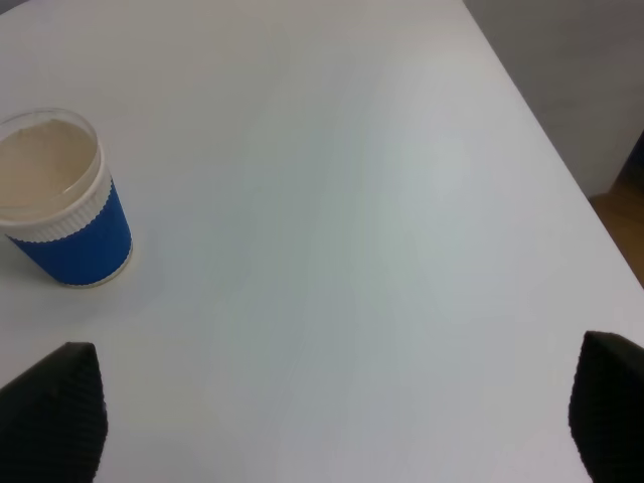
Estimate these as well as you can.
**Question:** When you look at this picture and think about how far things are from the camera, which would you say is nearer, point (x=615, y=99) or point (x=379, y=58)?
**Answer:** Point (x=379, y=58)

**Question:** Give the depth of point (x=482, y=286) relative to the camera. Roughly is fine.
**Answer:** 0.40m

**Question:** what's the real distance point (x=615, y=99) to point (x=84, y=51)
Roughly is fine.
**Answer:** 0.77m

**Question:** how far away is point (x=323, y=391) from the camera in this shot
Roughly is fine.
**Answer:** 0.36m

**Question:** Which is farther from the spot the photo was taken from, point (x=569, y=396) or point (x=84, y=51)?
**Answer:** Point (x=84, y=51)

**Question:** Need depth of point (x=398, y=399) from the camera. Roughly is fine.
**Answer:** 0.36m

